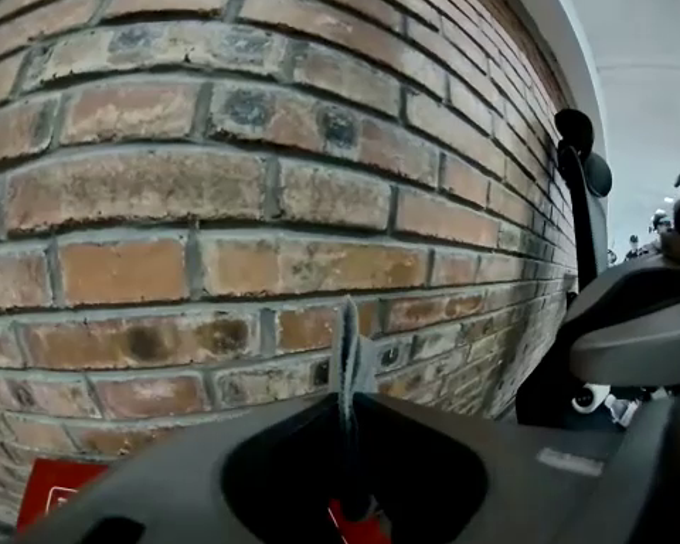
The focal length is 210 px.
**Which one's nearer, the spot at pixel (289,182) or the spot at pixel (520,275)?**
spot at pixel (289,182)

**what is distance of the spot at pixel (305,172) to the camera
(in cm)**
16.4

**whether the spot at pixel (393,292) is farther from the viewer than the spot at pixel (265,313)
(yes/no)**
Yes.

**Is the spot at pixel (485,364) less than 80 cm away from where the picture was taken? (yes/no)**
Yes.

**Would you say the spot at pixel (186,401) lies more than 8 cm from where the camera is? (yes/no)**
Yes.

